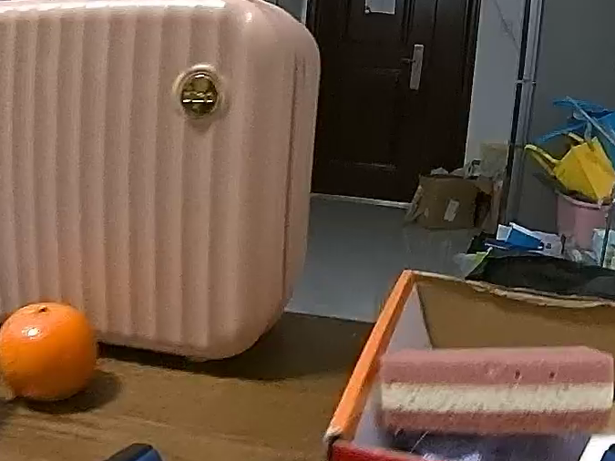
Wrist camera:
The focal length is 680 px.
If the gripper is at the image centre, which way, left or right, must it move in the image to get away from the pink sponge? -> left
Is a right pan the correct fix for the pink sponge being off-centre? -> yes
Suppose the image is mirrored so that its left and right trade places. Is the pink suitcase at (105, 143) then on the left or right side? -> right
